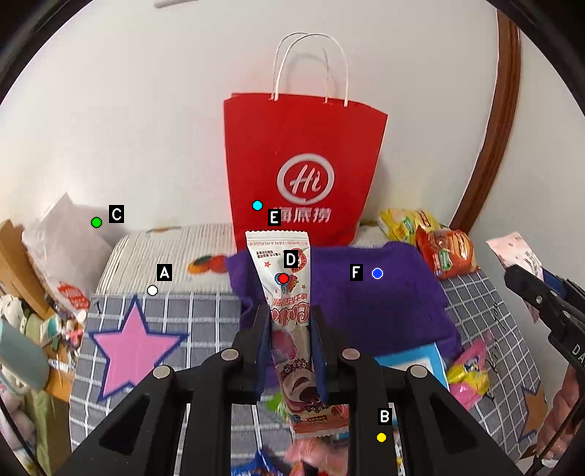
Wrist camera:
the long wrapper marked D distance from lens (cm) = 11
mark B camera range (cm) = 4
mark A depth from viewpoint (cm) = 34
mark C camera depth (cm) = 39
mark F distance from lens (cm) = 40
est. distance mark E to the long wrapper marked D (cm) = 25
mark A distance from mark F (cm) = 41
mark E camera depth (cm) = 34
